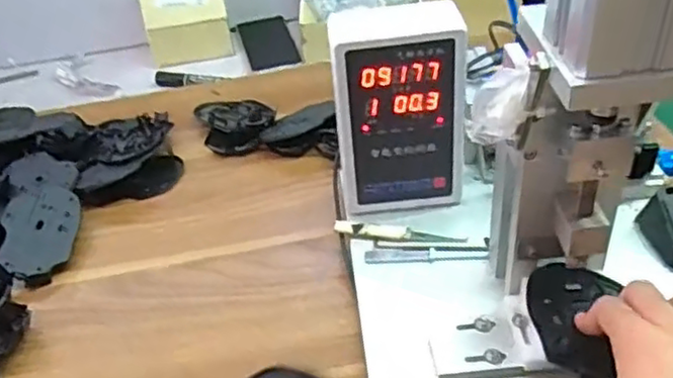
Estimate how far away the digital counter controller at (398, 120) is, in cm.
60.2
